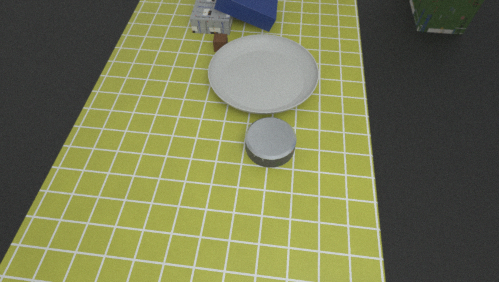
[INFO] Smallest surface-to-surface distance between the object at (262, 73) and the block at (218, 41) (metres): 0.004
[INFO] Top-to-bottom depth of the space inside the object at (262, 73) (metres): 0.022
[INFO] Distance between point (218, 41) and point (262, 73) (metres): 0.118
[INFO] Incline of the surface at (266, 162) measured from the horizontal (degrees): 90
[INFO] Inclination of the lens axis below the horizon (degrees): 56
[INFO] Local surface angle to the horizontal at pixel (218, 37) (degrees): 0
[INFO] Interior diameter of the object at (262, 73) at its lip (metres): 0.211
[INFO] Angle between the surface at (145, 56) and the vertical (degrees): 90
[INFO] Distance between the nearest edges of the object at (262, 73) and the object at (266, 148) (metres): 0.013
